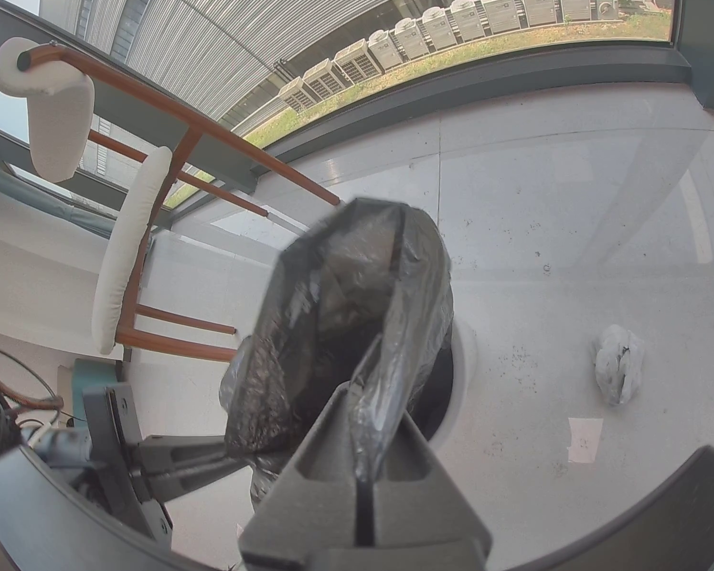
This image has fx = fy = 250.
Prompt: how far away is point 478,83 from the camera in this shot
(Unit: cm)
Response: 40.3cm

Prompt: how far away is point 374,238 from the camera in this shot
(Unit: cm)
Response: 9.0cm

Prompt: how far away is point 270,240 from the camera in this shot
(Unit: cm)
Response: 79.5cm

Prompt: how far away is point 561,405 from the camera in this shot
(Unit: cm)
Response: 28.8cm

